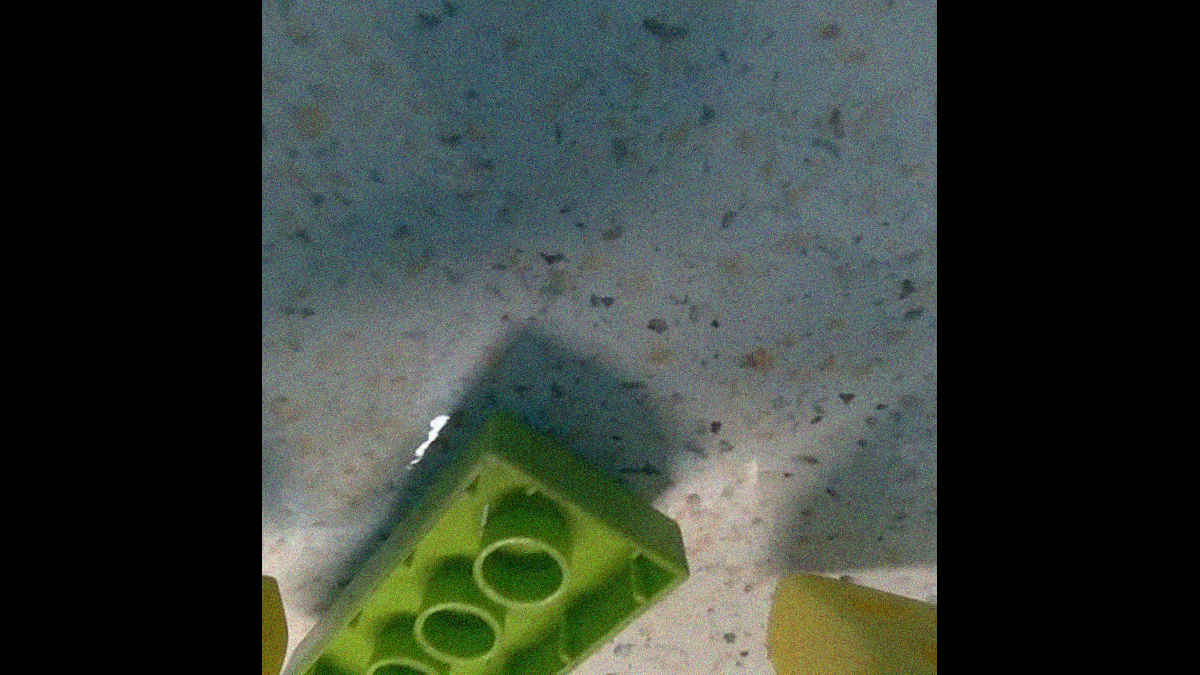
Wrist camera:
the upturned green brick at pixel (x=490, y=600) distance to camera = 9 centimetres
